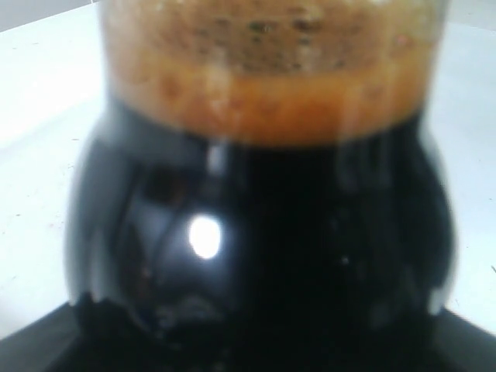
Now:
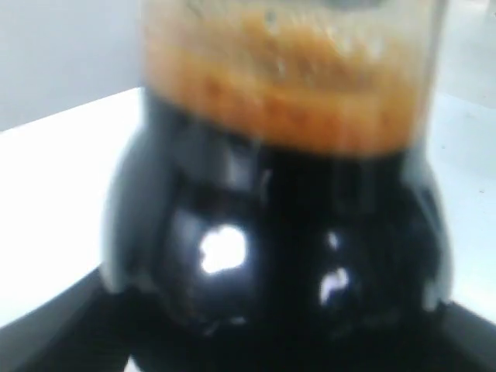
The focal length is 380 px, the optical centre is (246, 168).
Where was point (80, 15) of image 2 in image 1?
out of view
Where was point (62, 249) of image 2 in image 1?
[23, 104]
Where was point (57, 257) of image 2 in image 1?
[20, 108]
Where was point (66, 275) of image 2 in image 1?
[27, 116]
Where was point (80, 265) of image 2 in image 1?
[36, 111]
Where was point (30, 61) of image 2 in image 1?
out of view
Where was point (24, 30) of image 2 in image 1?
out of view
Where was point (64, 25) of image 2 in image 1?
out of view
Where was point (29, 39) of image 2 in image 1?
out of view
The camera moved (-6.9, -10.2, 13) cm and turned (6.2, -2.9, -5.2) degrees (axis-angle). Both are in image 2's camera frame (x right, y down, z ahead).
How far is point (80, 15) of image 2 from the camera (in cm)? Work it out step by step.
In image 1: out of view, so can't triangulate
Depth by eye ≈ 72.9 cm
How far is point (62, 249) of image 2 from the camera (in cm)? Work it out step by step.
In image 1: (23, 104)
Lens distortion: small
Without the rotation = (23, 104) rotated by (-6.2, 2.9, 5.2) degrees = (56, 129)
Disparity in y = 129 - 249 = -120 px
Pixels from centre = 129 - 168 = -39 px
Depth = (focal length * move down - pixels from centre * move ahead) / disparity = (380 * (-10.2) - (-39) * 13) / (-120) = (-3876 - (-507)) / (-120) = -3369 / (-120) = 28.1 cm
